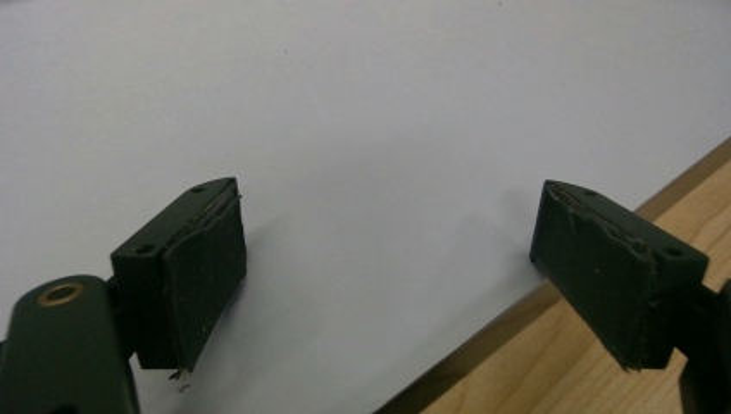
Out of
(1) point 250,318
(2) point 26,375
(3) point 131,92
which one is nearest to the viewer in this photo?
(2) point 26,375

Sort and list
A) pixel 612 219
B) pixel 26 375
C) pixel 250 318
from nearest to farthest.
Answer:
1. pixel 26 375
2. pixel 612 219
3. pixel 250 318

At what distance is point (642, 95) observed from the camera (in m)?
0.145

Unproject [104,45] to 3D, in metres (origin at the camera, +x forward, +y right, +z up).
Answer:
(0.157, -0.111, 0.068)

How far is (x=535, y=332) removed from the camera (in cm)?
11.1

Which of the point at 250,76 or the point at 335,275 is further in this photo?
the point at 250,76

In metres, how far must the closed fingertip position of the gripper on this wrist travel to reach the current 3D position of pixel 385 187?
0.011

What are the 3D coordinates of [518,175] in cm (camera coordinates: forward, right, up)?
(12.2, 5.0, 1.1)

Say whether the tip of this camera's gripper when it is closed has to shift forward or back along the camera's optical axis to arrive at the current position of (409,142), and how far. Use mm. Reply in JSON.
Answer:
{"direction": "forward", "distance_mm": 21}

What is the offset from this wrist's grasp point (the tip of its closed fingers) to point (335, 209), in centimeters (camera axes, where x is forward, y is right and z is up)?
(0.5, -1.4, -0.5)

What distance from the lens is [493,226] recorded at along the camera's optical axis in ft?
0.365

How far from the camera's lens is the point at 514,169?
123mm

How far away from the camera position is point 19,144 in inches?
4.92

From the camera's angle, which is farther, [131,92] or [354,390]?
[131,92]

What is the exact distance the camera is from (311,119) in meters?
0.134

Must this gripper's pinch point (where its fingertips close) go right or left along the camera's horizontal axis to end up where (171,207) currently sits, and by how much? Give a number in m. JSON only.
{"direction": "left", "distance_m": 0.044}

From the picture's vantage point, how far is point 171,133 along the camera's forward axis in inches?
5.07

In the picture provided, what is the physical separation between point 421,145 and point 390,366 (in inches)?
2.82

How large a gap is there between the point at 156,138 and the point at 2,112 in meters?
0.059

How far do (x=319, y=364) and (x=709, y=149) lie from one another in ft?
0.493

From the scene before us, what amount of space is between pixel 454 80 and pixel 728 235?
0.112 m

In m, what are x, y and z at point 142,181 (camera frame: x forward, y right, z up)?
(0.117, -0.070, 0.008)

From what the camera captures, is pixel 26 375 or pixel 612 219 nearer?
pixel 26 375

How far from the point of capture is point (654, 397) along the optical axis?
102 mm

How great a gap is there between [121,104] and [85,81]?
0.022 meters

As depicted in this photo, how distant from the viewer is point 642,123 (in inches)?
5.39

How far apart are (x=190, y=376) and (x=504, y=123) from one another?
0.409 ft
